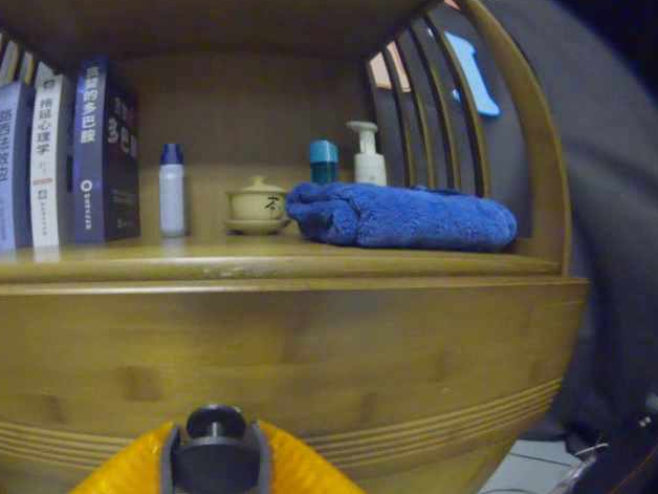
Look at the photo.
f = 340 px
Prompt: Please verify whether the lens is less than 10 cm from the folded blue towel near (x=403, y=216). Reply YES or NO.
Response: NO

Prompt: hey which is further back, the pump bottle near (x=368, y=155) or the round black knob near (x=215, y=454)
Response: The pump bottle

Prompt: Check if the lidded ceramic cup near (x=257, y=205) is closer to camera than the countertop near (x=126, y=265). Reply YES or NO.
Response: NO

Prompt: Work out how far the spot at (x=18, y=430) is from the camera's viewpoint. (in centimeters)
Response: 10.1 cm

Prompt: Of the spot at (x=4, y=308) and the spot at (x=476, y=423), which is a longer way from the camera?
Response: The spot at (x=476, y=423)

